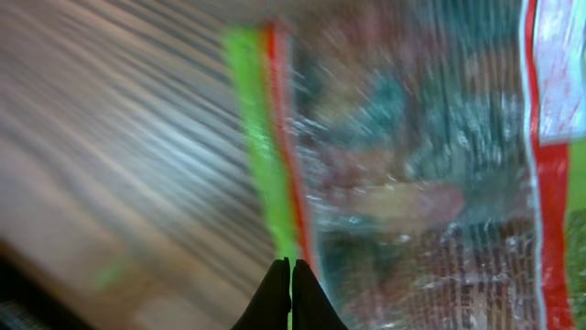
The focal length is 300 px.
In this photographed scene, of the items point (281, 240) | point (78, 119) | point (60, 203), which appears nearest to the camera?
point (281, 240)

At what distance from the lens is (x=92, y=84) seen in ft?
0.482

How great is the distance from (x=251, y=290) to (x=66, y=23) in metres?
0.158

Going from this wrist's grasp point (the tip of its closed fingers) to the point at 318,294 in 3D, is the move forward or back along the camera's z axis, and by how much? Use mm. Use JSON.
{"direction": "back", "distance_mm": 26}

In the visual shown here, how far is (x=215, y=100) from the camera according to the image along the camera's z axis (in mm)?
126

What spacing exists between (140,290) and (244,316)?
14.8 centimetres

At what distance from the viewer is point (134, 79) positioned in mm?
137

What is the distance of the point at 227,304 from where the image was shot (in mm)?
155

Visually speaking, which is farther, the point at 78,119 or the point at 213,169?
the point at 78,119

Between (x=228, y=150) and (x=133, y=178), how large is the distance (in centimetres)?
6.1

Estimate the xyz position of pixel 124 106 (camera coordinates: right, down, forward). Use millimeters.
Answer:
(-80, -28, 143)

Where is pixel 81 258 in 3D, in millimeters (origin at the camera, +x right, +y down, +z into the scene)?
(-134, 60, 189)

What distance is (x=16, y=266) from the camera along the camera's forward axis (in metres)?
0.216

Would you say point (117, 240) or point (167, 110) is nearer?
point (167, 110)

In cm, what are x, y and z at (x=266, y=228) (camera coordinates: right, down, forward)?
(-1.1, 2.9, 13.5)

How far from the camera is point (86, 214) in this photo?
17.6cm

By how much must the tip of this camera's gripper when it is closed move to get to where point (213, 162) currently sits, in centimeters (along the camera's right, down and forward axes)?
(-3.5, -3.5, 4.0)

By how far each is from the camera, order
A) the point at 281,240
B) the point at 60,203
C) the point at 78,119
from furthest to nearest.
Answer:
1. the point at 60,203
2. the point at 78,119
3. the point at 281,240

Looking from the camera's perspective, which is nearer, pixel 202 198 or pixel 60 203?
pixel 202 198

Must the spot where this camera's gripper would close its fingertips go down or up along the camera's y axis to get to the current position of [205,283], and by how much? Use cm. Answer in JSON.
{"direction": "down", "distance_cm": 2.8}

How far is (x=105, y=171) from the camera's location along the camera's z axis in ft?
0.525

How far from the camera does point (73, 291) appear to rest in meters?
0.202

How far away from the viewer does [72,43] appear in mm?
144

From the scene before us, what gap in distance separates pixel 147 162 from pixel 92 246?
0.079 meters

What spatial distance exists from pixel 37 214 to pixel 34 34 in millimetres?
114

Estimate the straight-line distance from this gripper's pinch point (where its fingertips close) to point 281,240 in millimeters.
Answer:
39

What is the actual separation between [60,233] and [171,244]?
91mm
